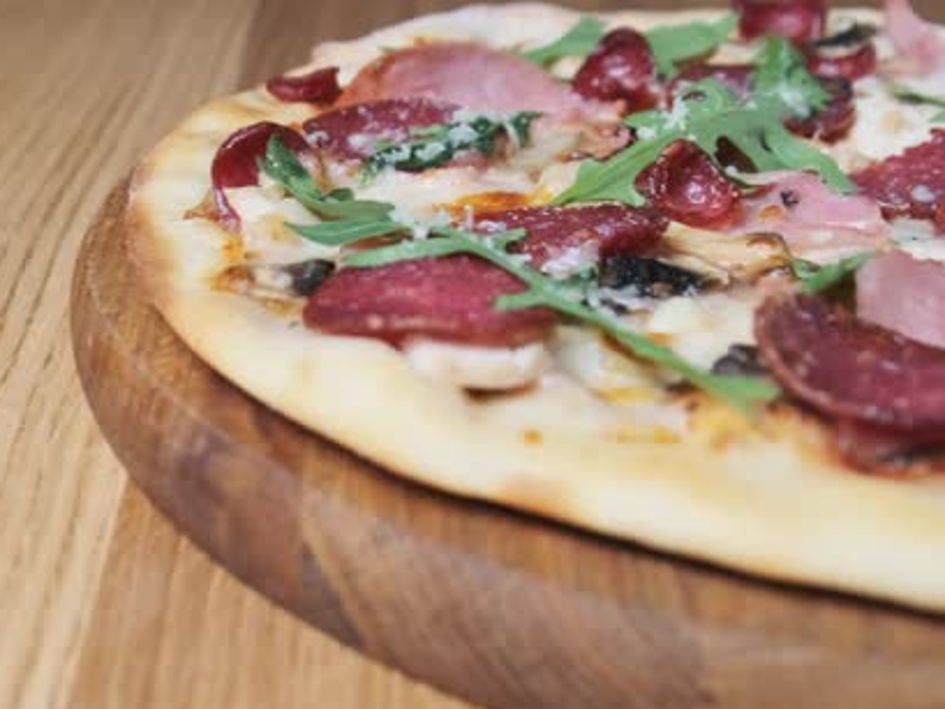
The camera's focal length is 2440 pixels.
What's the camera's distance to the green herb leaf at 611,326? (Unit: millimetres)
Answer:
536 millimetres
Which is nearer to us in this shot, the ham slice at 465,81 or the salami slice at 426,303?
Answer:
The salami slice
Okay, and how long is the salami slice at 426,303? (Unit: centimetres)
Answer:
5.4 centimetres
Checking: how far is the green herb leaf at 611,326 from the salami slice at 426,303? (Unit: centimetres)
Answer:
4.1 centimetres
